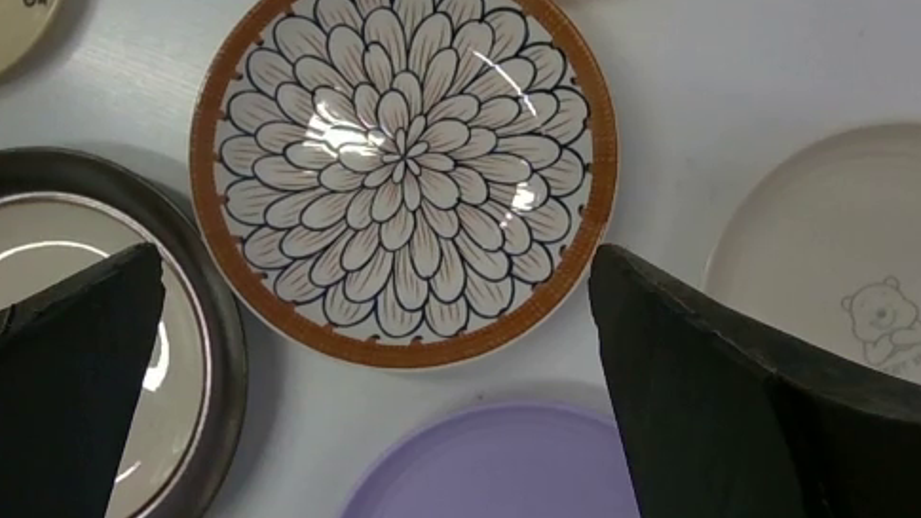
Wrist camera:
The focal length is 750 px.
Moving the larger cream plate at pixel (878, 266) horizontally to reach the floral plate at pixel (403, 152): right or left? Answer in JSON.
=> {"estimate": "left"}
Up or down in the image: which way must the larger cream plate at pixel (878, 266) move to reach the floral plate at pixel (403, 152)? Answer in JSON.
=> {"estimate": "up"}
